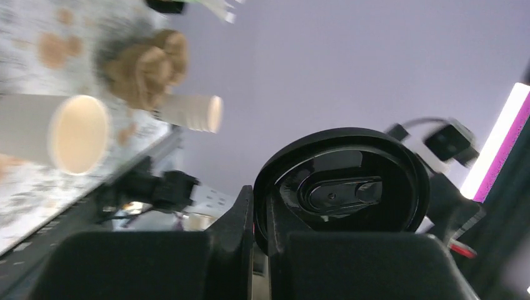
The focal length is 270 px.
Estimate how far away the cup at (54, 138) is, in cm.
27.4
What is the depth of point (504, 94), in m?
0.73
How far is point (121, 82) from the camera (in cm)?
44.9
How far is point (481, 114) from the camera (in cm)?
75.5
